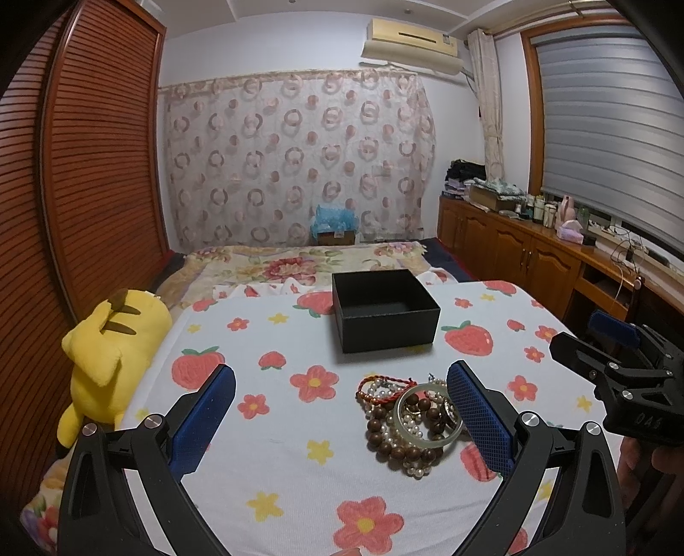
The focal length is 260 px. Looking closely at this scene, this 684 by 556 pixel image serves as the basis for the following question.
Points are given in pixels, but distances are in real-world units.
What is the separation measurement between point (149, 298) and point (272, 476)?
635 mm

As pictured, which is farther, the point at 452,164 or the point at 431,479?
the point at 452,164

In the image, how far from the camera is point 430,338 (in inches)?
13.53

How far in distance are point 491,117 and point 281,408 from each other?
2461 millimetres

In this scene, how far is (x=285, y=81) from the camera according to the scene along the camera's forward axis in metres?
1.586

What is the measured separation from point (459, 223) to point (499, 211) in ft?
1.594

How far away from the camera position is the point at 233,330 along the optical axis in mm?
378

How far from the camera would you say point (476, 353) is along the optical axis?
0.325 meters

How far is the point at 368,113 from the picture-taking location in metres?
1.813

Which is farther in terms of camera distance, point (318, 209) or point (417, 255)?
point (318, 209)

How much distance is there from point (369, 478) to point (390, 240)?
87.76 inches

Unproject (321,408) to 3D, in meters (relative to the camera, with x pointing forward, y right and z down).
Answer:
(0.259, -0.021, 0.124)

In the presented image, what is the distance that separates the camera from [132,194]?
80.2cm

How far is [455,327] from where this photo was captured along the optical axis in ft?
1.240

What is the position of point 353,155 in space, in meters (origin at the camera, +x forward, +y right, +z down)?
(1.982, 0.095, -1.127)

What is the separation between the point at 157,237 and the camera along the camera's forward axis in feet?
3.496

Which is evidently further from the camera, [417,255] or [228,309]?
[417,255]

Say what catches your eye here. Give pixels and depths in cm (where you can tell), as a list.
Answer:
- open black box [384,314]
- window blind [606,124]
- circle-patterned curtain [299,158]: 192.5 cm
- yellow plush toy [107,350]
- air conditioner [412,41]
- red cord bracelet [376,387]
